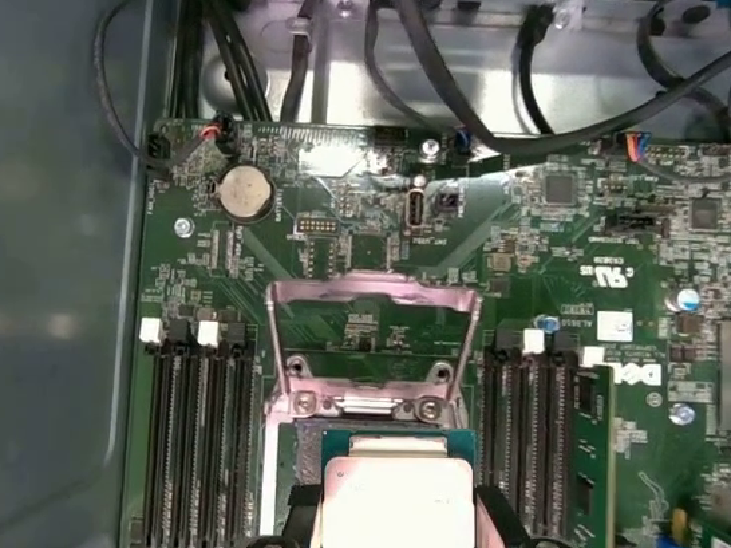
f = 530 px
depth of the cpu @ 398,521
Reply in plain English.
The distance between the lens and the cpu @ 398,521 is 0.147m.
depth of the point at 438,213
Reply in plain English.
The distance between the lens and the point at 438,213 is 0.206m.
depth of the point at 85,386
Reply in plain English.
The distance between the lens and the point at 85,386 is 0.173m.
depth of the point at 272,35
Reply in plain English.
The distance between the lens and the point at 272,35 is 0.233m.
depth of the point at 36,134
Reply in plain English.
The distance between the lens and the point at 36,134 is 0.145m.
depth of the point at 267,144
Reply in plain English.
The distance between the lens and the point at 267,144 is 0.211m.
